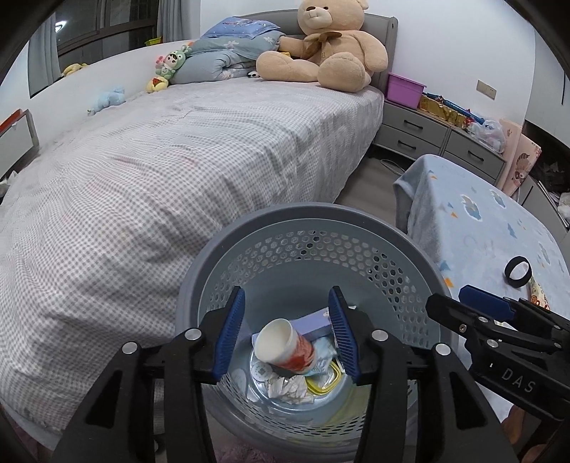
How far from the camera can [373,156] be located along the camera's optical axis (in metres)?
1.407

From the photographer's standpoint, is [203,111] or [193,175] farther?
[203,111]

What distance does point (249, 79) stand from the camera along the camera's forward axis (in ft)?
3.046

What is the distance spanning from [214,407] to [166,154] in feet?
0.976

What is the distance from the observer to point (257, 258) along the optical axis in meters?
0.270

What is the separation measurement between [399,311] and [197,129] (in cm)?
42.1

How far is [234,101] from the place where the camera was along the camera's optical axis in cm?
46.1

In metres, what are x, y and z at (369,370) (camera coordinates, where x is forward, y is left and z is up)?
(0.062, -0.029, -0.044)

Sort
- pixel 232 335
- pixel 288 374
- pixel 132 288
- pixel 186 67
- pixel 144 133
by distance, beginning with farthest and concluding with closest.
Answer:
pixel 186 67 → pixel 144 133 → pixel 288 374 → pixel 132 288 → pixel 232 335

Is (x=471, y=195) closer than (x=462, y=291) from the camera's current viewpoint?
No

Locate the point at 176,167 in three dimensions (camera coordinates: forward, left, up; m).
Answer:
(0.238, 0.137, 0.094)

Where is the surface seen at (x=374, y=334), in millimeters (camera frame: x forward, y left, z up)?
(75, -34, -35)

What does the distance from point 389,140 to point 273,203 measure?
1252mm

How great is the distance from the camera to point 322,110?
47.0 cm

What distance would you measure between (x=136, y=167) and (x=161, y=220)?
4.14 inches

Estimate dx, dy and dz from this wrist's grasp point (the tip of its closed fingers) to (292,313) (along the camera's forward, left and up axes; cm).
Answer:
(23.7, -1.1, -8.8)

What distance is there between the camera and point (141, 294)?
0.190 m

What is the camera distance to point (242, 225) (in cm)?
22.6

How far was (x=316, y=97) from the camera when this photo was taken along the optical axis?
1.814 ft

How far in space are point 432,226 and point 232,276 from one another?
31.8 centimetres

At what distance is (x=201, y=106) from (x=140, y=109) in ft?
1.182

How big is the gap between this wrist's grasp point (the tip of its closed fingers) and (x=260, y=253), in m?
0.146

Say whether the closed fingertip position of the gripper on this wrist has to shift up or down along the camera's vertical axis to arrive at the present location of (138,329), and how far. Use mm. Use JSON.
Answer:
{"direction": "down", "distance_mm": 57}

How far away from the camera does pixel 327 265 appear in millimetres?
313

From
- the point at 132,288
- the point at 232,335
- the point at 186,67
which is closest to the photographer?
the point at 232,335

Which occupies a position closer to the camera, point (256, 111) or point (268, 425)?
point (268, 425)

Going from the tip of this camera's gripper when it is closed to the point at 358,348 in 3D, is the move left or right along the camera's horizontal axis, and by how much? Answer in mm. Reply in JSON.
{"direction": "right", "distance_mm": 27}
